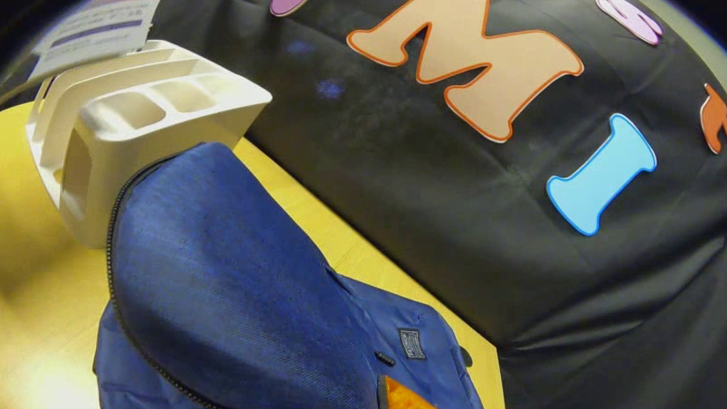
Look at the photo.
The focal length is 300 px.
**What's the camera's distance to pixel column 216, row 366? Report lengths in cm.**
7.8 centimeters.

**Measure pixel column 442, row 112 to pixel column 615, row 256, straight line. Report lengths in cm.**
51.4 centimeters.

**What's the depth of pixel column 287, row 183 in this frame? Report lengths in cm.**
61.0 centimeters.

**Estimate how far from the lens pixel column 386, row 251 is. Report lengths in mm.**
614 millimeters.

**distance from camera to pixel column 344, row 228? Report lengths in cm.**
60.6 centimeters.

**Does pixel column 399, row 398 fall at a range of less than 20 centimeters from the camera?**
Yes.

